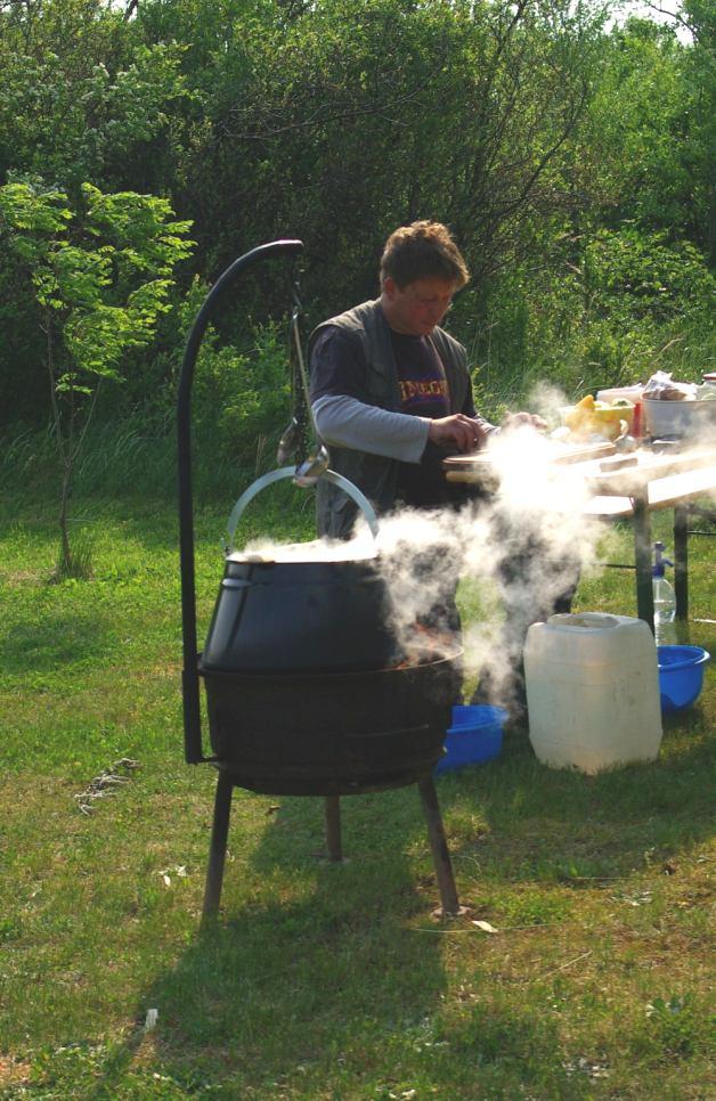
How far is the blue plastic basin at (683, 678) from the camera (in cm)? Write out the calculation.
Edge pixels: (682, 645), (682, 711)
True size ≈ 24.8 cm
Size in pixels = 711 - 645 = 66 px
Focal length ≈ 1490 px
Depth = focal length * true size / size in pixels = 1490 * 24.8 / 66 = 559.9 cm
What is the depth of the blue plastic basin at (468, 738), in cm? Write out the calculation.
Edge pixels: (438, 772), (506, 711)
True size ≈ 31.2 cm
Size in pixels = sqrt((506 - 438)^2 + (772 - 711)^2) = 91 px
Depth = focal length * true size / size in pixels = 1490 * 31.2 / 91 = 510.9 cm
